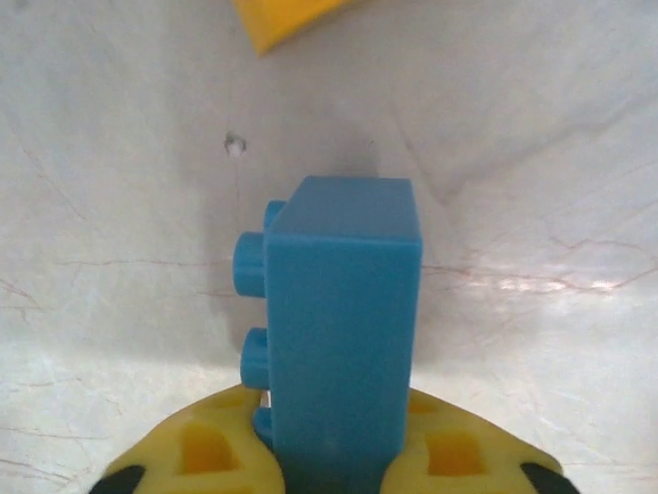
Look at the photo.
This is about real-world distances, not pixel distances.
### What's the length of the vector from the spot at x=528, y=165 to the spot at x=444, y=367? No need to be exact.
0.05 m

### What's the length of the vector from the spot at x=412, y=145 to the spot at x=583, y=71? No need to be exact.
0.03 m

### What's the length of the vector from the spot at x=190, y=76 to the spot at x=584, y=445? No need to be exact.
0.13 m

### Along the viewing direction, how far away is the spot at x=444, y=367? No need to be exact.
0.11 m

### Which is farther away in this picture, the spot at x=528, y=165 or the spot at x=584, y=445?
the spot at x=584, y=445

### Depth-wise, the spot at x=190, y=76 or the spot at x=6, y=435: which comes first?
the spot at x=190, y=76

